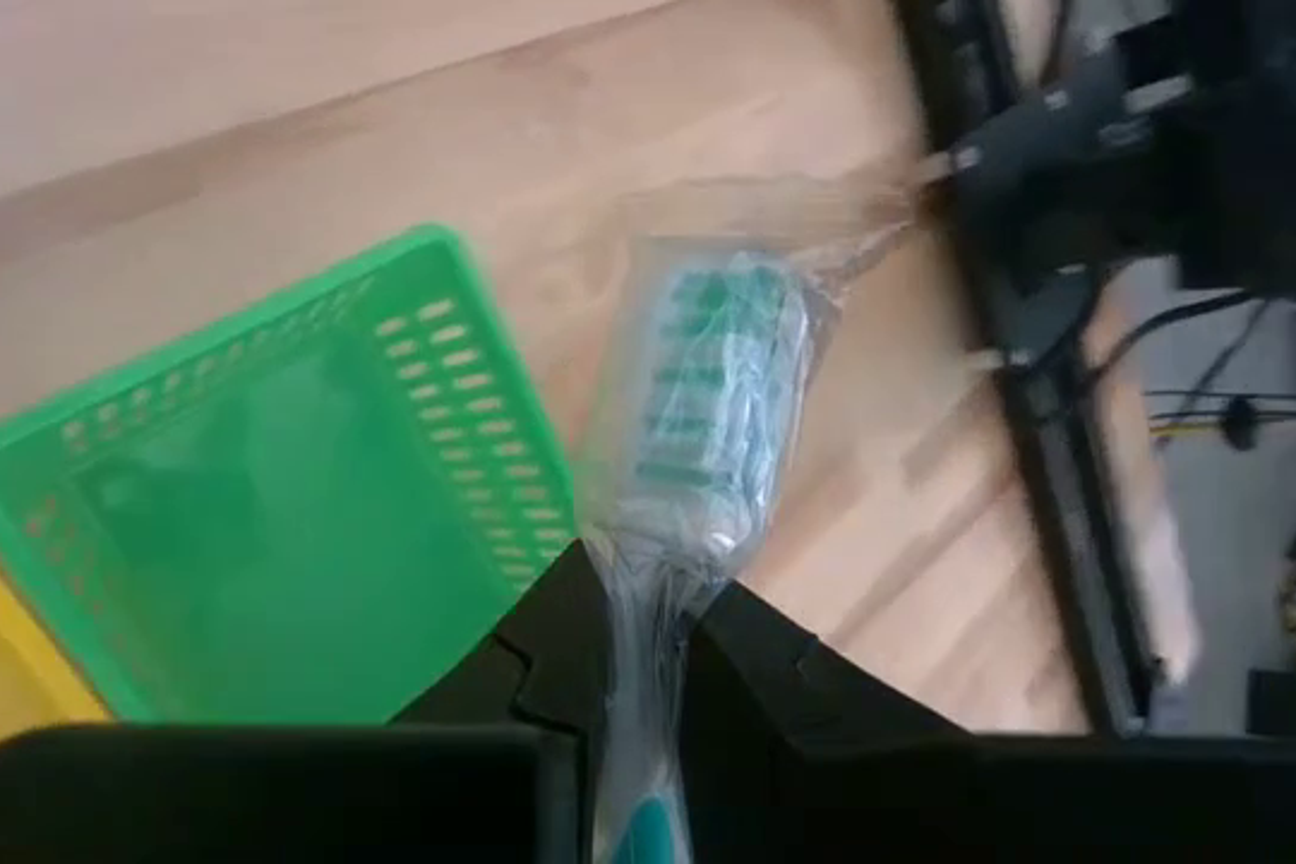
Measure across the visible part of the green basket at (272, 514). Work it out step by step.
Real size ≈ 11.3 cm
Edge pixels: (54, 635), (539, 408)
Apparent size = √((539 - 54)² + (635 - 408)²) = 535 px
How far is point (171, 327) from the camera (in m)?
0.20
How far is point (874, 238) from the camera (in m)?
0.37
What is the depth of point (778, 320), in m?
0.10
